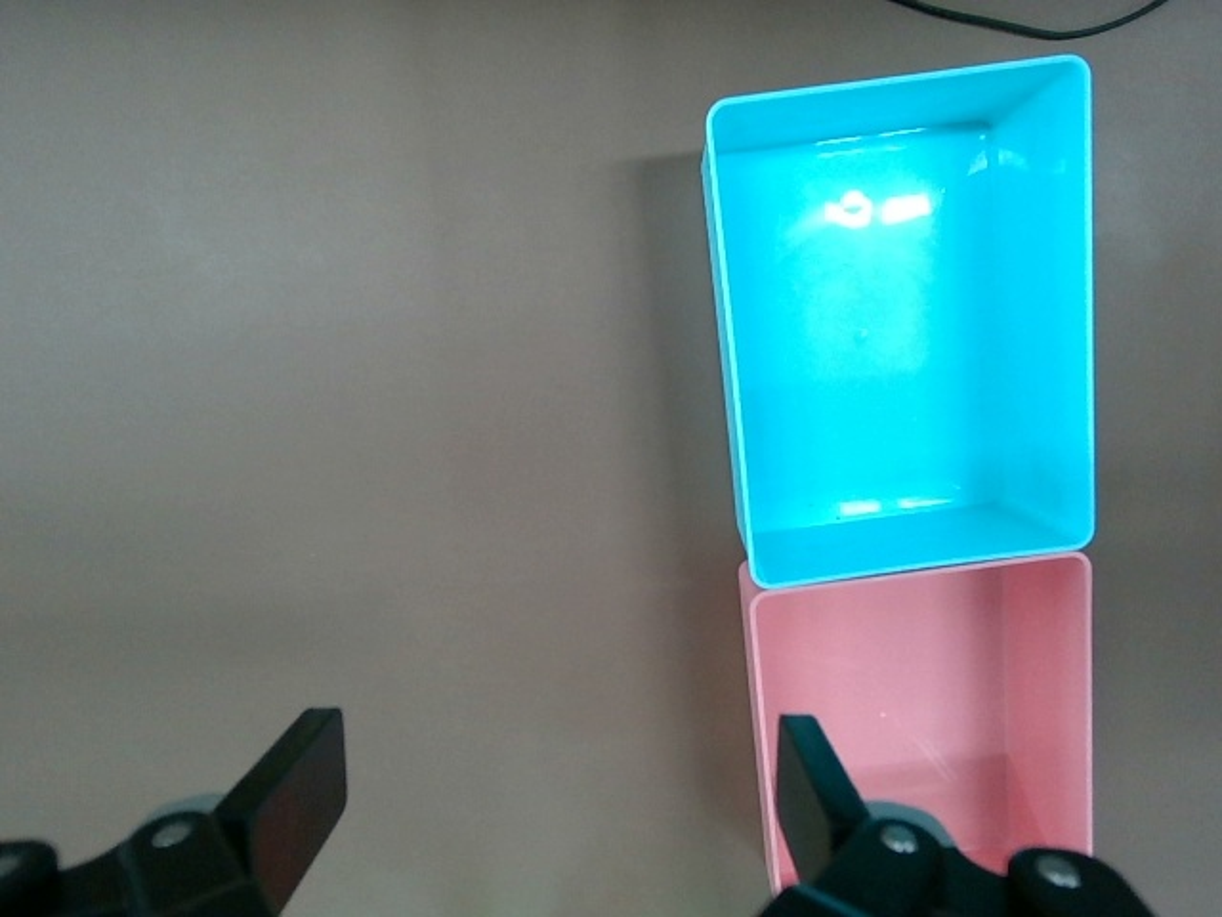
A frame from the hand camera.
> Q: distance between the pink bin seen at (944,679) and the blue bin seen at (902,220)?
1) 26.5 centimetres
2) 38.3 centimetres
2
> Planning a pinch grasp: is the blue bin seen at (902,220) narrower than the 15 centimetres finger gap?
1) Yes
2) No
2
